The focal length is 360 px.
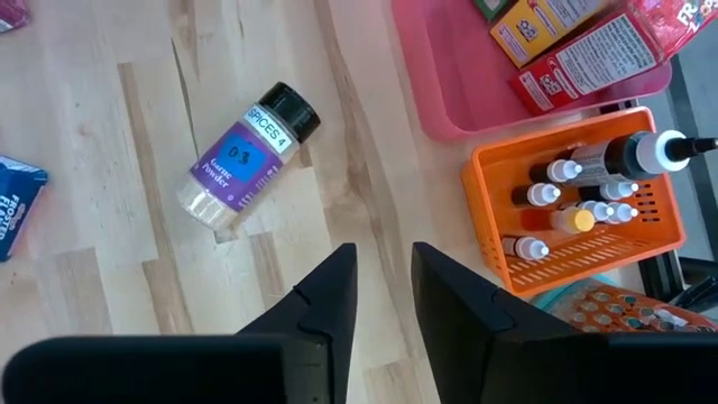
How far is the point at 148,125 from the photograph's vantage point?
284 millimetres

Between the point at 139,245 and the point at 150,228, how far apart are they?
1.5 centimetres

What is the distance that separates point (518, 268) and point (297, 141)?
203mm

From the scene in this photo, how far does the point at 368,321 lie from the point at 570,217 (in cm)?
17.3

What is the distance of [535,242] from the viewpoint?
277 mm

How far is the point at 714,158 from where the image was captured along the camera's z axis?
4.401 ft

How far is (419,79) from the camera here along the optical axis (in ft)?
0.939

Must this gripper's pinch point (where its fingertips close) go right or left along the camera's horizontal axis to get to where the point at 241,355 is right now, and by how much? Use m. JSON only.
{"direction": "left", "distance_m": 0.022}

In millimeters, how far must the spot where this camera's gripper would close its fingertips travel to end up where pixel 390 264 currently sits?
200

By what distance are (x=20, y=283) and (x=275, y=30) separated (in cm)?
27.3

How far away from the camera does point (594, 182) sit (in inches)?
11.38

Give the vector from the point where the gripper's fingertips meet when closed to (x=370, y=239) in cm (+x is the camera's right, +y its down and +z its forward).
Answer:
(0.1, 1.3, 19.5)

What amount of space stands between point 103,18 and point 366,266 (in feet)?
0.940

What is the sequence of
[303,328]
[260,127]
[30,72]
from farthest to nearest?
1. [30,72]
2. [260,127]
3. [303,328]

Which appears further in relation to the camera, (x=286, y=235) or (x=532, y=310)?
(x=286, y=235)

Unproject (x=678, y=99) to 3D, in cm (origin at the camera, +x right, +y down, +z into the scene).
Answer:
(119.7, -37.9, 134.6)

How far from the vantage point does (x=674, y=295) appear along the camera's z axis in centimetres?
31.7

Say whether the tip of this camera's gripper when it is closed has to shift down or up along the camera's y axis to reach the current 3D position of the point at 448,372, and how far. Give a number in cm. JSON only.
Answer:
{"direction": "down", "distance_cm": 1.8}

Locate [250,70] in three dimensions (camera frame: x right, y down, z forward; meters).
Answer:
(-0.087, -0.107, 0.297)

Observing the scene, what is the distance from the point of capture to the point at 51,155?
27.3cm

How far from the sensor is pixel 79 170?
275 millimetres

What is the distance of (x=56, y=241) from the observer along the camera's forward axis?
27.1 cm

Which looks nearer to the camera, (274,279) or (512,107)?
(274,279)

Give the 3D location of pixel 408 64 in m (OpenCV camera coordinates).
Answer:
(0.044, -0.115, 0.307)

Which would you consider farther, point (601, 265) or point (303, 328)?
point (601, 265)

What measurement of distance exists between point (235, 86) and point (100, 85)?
10.2 cm

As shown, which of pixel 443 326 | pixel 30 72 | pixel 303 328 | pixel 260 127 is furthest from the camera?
pixel 30 72
